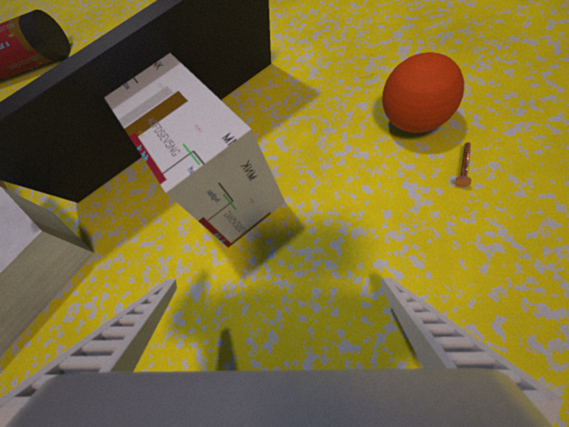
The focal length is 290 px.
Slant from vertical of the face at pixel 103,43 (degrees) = 67
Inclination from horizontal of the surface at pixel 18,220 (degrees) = 0
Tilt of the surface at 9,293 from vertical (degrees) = 0
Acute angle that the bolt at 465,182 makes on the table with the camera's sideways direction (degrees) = 70
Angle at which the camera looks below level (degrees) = 60
